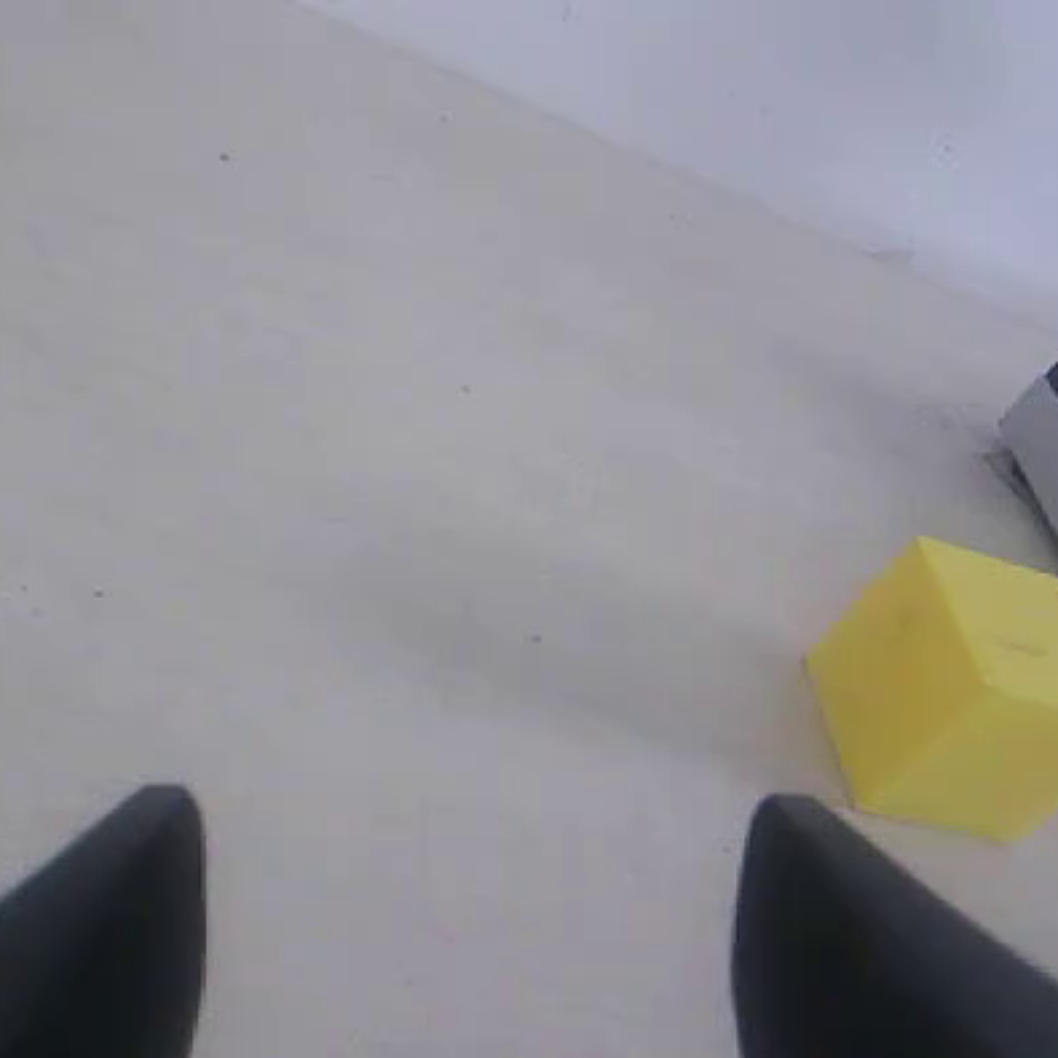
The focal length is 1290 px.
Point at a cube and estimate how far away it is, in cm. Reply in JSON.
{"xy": [973, 687], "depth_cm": 35.3}
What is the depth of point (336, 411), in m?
0.41
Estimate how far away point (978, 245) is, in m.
0.71
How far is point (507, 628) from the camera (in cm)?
37.8
